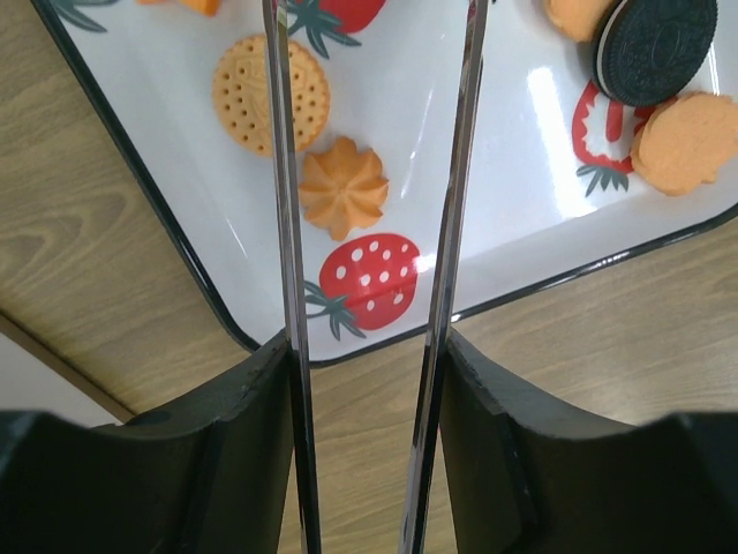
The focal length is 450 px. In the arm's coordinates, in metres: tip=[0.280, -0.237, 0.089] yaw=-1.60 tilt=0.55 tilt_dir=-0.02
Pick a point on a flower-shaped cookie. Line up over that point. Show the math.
Flower-shaped cookie: at (344, 187)
Spot straight below the gripper: (370, 265)
Gap right in the image ≈ -0.011 m
Gap up in the image ≈ 0.040 m
Image right, in the arm's axes = (cos(yaw), sin(yaw)) = (cos(-1.60), sin(-1.60)) = (-0.029, -1.000)
Image up, in the arm's axes = (-sin(yaw), cos(yaw)) = (1.000, -0.029)
Move = gap right × image right + gap up × image up = -0.011 × (-0.029, -1.000) + 0.040 × (1.000, -0.029) = (0.040, 0.010) m
Goal = tip + move = (0.280, -0.237) + (0.040, 0.010) = (0.320, -0.227) m
Length of the move = √(0.040² + 0.010²) = 0.041 m
Already lined up (within 0.02 m)? 0.041 ≥ 0.02, so no
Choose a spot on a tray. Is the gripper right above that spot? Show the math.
Tray: at (559, 208)
Spot straight below the gripper: (370, 265)
Gap right in the image ≈ 0.089 m
Gap up in the image ≈ 0.028 m
Image right, in the arm's axes = (cos(yaw), sin(yaw)) = (cos(-1.60), sin(-1.60)) = (-0.029, -1.000)
Image up, in the arm's axes = (-sin(yaw), cos(yaw)) = (1.000, -0.029)
Move = gap right × image right + gap up × image up = 0.089 × (-0.029, -1.000) + 0.028 × (1.000, -0.029) = (0.025, -0.090) m
Goal = tip + move = (0.280, -0.237) + (0.025, -0.090) = (0.305, -0.327) m
Length of the move = √(0.025² + (-0.090)²) = 0.093 m
Lined up (within 0.02 m)? 0.093 ≥ 0.02, so no
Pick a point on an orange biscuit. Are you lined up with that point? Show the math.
Orange biscuit: at (239, 80)
Spot straight below the gripper: (370, 265)
Gap right in the image ≈ -0.052 m
Gap up in the image ≈ 0.084 m
Image right, in the arm's axes = (cos(yaw), sin(yaw)) = (cos(-1.60), sin(-1.60)) = (-0.029, -1.000)
Image up, in the arm's axes = (-sin(yaw), cos(yaw)) = (1.000, -0.029)
Move = gap right × image right + gap up × image up = -0.052 × (-0.029, -1.000) + 0.084 × (1.000, -0.029) = (0.086, 0.050) m
Goal = tip + move = (0.280, -0.237) + (0.086, 0.050) = (0.366, -0.187) m
Length of the move = √(0.086² + 0.050²) = 0.099 m
Lined up (within 0.02 m)? 0.099 ≥ 0.02, so no
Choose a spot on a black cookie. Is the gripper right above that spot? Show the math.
Black cookie: at (652, 43)
Spot straight below the gripper: (370, 265)
Gap right in the image ≈ 0.106 m
Gap up in the image ≈ 0.094 m
Image right, in the arm's axes = (cos(yaw), sin(yaw)) = (cos(-1.60), sin(-1.60)) = (-0.029, -1.000)
Image up, in the arm's axes = (-sin(yaw), cos(yaw)) = (1.000, -0.029)
Move = gap right × image right + gap up × image up = 0.106 × (-0.029, -1.000) + 0.094 × (1.000, -0.029) = (0.091, -0.109) m
Goal = tip + move = (0.280, -0.237) + (0.091, -0.109) = (0.371, -0.346) m
Length of the move = √(0.091² + (-0.109)²) = 0.142 m
Lined up (within 0.02 m)? 0.142 ≥ 0.02, so no
